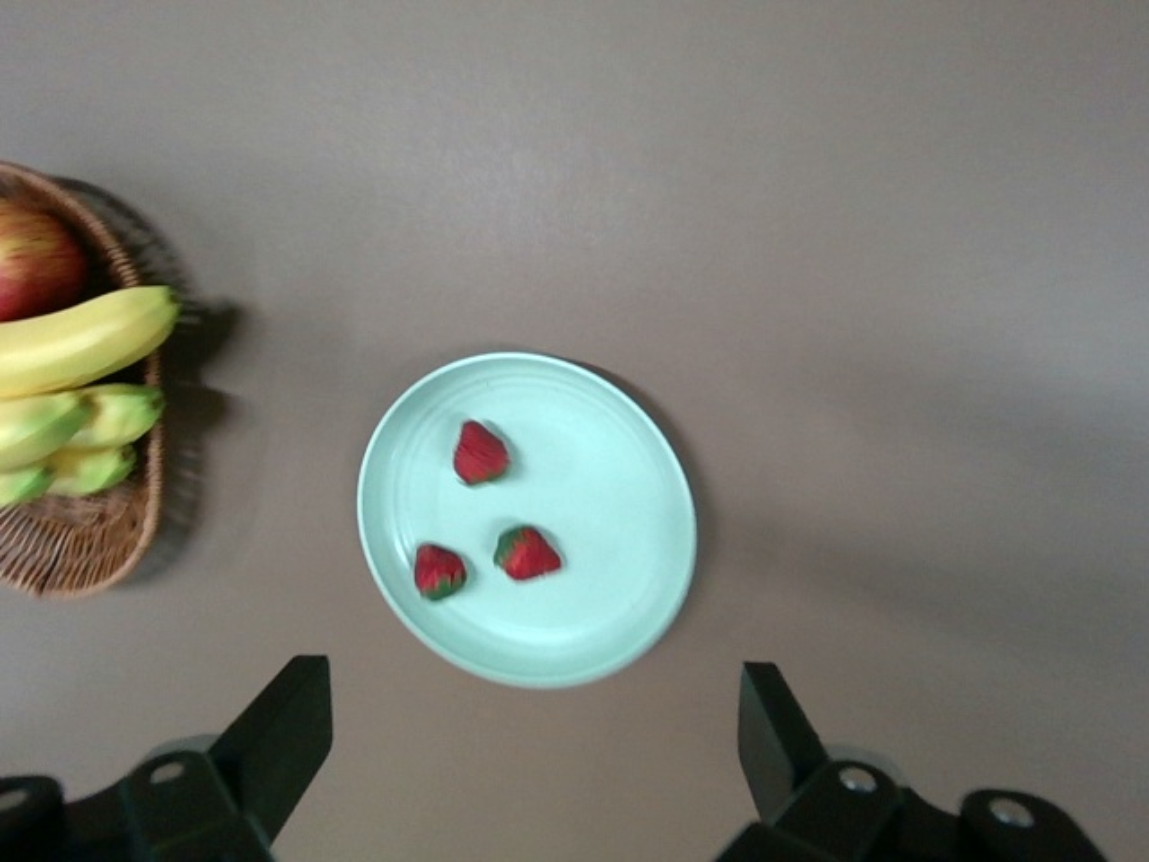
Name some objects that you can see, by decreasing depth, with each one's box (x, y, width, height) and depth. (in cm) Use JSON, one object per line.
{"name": "brown wicker basket", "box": [0, 162, 163, 436], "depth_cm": 48.3}
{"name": "red strawberry", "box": [415, 544, 52, 56], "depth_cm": 41.7}
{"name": "yellow banana", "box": [45, 445, 90, 51], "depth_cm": 41.2}
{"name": "turquoise plate", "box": [357, 354, 340, 334], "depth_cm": 39.9}
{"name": "red strawberry", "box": [494, 526, 68, 54], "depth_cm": 39.8}
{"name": "yellow banana", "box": [0, 463, 54, 43], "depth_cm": 39.7}
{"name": "red strawberry", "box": [454, 420, 56, 65], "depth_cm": 39.3}
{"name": "yellow banana", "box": [66, 383, 97, 66], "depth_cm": 39.1}
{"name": "red apple", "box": [0, 199, 86, 122], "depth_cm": 38.7}
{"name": "yellow banana", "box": [0, 391, 92, 80], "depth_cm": 36.8}
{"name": "yellow banana", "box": [0, 286, 180, 113], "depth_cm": 36.6}

